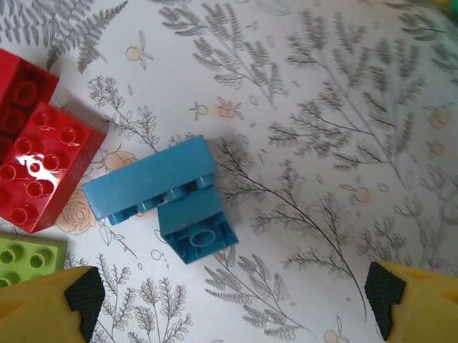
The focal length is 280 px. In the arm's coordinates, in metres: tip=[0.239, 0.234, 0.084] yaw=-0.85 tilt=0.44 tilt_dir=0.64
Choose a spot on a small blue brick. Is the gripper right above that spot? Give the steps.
Small blue brick: pixel (195, 225)
Going straight down, the gripper lands at: (229, 238)
Offset right in the image ~ -0.018 m
Offset up in the image ~ 0.009 m
Image right, in the arm's axes = (cos(yaw), sin(yaw)) = (cos(-0.85), sin(-0.85)) = (0.660, -0.751)
Image up, in the arm's axes = (-sin(yaw), cos(yaw)) = (0.751, 0.660)
Move = offset right * image right + offset up * image up = -0.018 * (0.660, -0.751) + 0.009 * (0.751, 0.660) = (-0.005, 0.019) m
Target = tip + move = (0.239, 0.234) + (-0.005, 0.019) = (0.234, 0.253) m
Length of the move = sqrt((-0.005)**2 + 0.019**2) = 0.01965 m
Lined up (within 0.02 m)? 0.01965 < 0.02, so yes
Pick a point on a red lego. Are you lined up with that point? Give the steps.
Red lego: pixel (56, 146)
Going straight down, the gripper lands at: (229, 238)
Offset right in the image ~ -0.089 m
Offset up in the image ~ 0.050 m
Image right, in the arm's axes = (cos(yaw), sin(yaw)) = (cos(-0.85), sin(-0.85)) = (0.660, -0.751)
Image up, in the arm's axes = (-sin(yaw), cos(yaw)) = (0.751, 0.660)
Move = offset right * image right + offset up * image up = -0.089 * (0.660, -0.751) + 0.050 * (0.751, 0.660) = (-0.021, 0.100) m
Target = tip + move = (0.239, 0.234) + (-0.021, 0.100) = (0.218, 0.334) m
Length of the move = sqrt((-0.021)**2 + 0.100**2) = 0.102 m
Lined up (within 0.02 m)? 0.102 >= 0.02, so no
